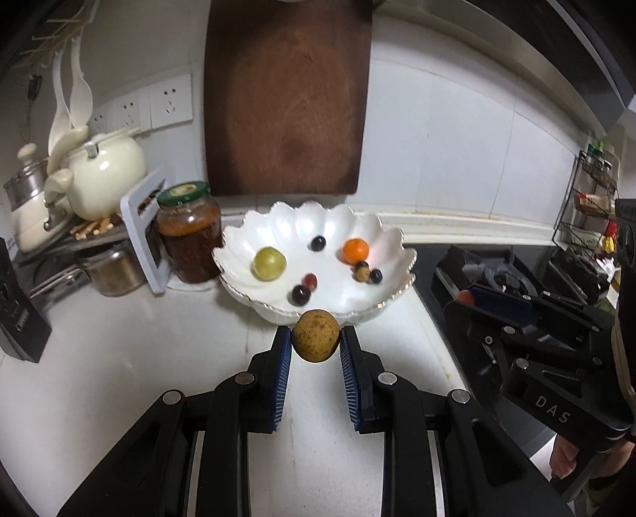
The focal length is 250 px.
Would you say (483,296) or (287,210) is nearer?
(483,296)

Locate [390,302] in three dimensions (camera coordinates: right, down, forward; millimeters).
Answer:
(81, 34, 252)

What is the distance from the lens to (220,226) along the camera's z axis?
1.142 ft

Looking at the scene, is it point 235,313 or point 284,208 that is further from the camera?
point 284,208

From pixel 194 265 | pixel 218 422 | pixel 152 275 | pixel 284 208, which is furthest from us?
pixel 284 208

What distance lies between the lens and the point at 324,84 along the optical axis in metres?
0.31

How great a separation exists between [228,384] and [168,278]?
360 millimetres

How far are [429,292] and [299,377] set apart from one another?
243 mm

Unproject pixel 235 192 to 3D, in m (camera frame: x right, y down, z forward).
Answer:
(-0.142, -0.138, 0.403)

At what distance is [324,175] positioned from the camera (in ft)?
1.33

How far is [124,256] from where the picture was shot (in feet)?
0.96

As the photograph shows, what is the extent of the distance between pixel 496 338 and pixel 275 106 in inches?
15.88

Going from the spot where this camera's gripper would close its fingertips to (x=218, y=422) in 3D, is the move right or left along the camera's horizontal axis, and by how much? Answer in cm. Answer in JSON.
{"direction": "left", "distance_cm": 2.8}

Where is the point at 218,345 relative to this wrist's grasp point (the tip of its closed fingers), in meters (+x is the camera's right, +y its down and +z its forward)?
(-0.120, 0.058, 0.147)

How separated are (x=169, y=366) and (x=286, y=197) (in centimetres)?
35.4

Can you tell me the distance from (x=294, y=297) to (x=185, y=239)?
172 millimetres

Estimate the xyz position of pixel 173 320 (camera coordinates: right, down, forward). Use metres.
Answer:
(-0.201, 0.072, 0.301)

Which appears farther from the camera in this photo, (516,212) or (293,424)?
(516,212)

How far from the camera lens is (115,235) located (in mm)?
247

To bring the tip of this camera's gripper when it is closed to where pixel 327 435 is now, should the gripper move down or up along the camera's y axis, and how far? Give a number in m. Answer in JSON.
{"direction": "down", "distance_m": 0.126}

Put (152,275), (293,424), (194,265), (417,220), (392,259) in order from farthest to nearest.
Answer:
(417,220)
(392,259)
(194,265)
(152,275)
(293,424)

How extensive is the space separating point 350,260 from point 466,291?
247mm

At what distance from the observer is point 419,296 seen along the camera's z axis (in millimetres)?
362

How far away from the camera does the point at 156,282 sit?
30.6cm

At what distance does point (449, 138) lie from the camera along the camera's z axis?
402 mm

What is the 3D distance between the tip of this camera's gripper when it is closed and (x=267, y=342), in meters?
0.18

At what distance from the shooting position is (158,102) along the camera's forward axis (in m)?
0.29
